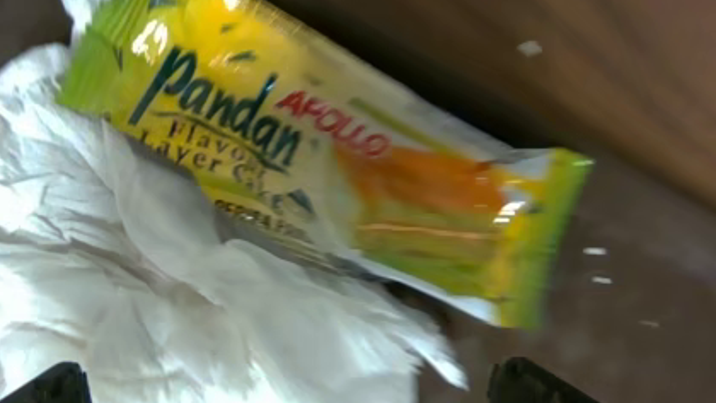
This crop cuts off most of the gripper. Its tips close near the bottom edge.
**Question:** Along the direction of approach, how far does the yellow-green snack wrapper at pixel <317, 142> lie ahead of the tips?
**Answer:** 6.6 cm

**Question:** What left/right and up/down correction puts the yellow-green snack wrapper at pixel <317, 142> dead ahead of the jaws?
**Answer:** right: 0.9 cm / up: 2.0 cm

**Question:** Compared with the jaws, is the crumpled white napkin at pixel <166, 320> on the left or the right?
**Answer:** left

**Question:** Along the gripper's axis, how far is the crumpled white napkin at pixel <166, 320> ahead of the jaws?
**Answer:** 2.7 cm

